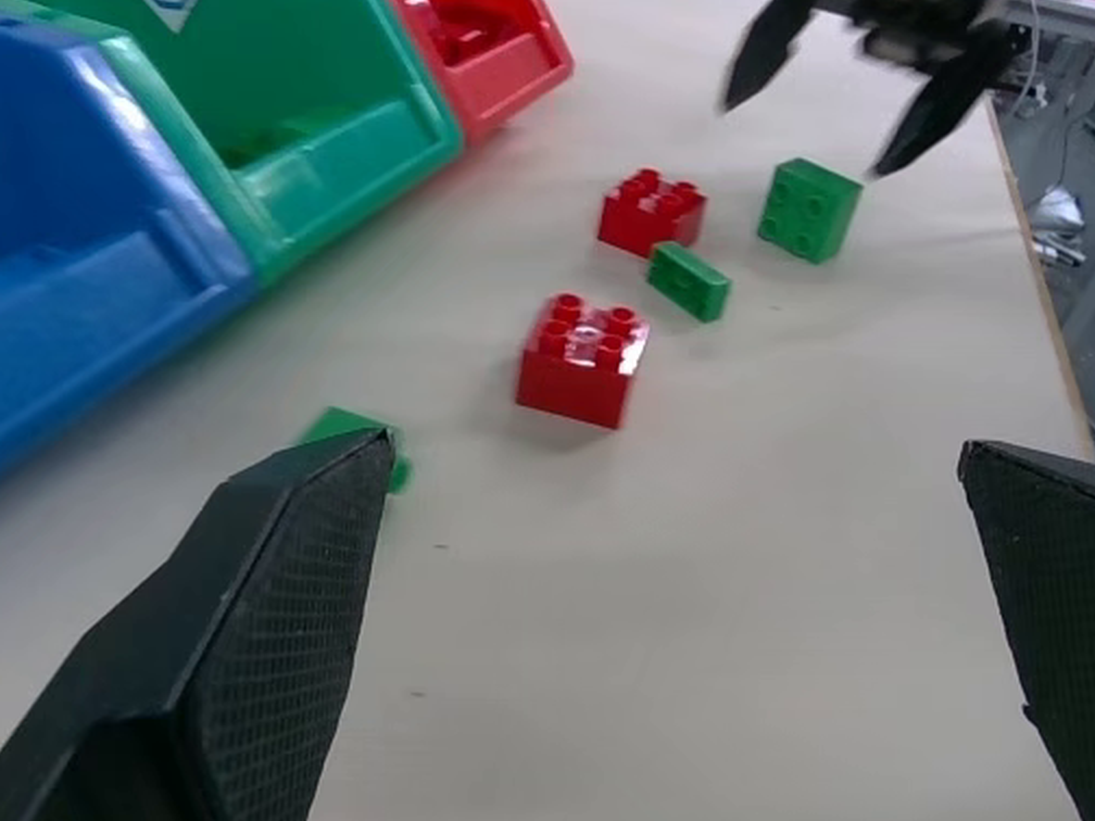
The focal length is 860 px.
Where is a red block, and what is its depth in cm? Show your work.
Position in the image: (583, 350)
Edges: (524, 344), (636, 372)
Apparent size = √((636 - 524)² + (372 - 344)²) = 115 px
Real size ≈ 3.1 cm
Distance from the camera = focal length × real size / apparent size = 860 × 3.1 / 115 = 23.2 cm
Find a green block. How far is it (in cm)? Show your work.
Position in the image: (809, 205)
Edges: (793, 252), (823, 169)
Apparent size = √((823 - 793)² + (252 - 169)²) = 88 px
Real size ≈ 3.4 cm
Distance from the camera = focal length × real size / apparent size = 860 × 3.4 / 88 = 33.2 cm
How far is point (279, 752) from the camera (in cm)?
6.9
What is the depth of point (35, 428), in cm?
16.3
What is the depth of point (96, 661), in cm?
6.0
